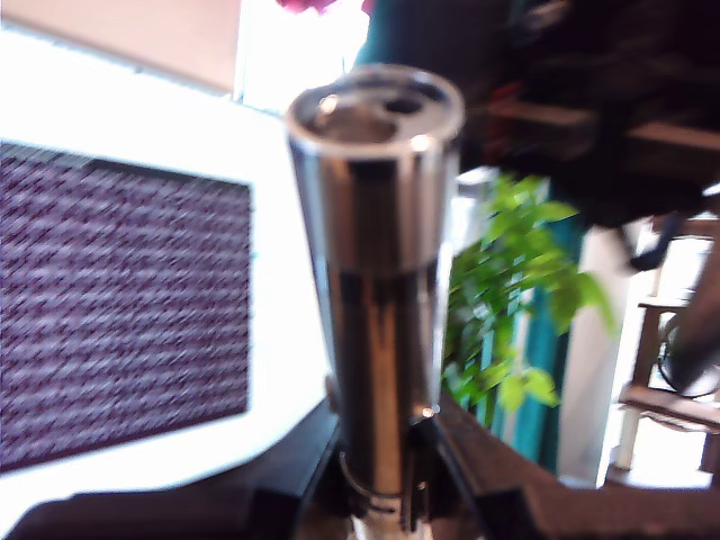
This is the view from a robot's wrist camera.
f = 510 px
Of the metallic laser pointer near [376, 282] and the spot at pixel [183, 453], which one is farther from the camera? The spot at pixel [183, 453].
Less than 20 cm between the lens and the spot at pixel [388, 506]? Yes.
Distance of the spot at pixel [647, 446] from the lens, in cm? Roughly 249 cm.
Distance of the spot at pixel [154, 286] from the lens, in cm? Roughly 36 cm.
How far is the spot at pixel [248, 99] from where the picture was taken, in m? Roughly 0.41 m.
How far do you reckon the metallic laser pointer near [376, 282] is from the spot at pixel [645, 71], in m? Roughly 0.10 m.
